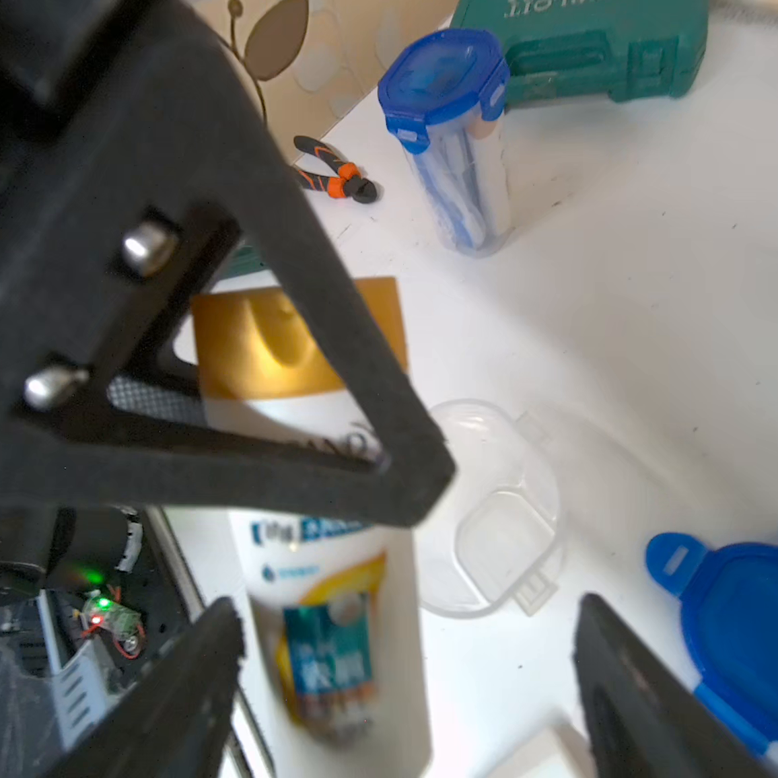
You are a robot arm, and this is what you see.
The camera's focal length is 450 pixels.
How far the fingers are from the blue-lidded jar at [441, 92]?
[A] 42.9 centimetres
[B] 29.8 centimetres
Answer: [B]
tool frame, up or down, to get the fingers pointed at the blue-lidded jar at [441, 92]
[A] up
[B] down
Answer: [A]
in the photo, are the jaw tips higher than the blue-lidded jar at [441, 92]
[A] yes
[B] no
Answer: [B]
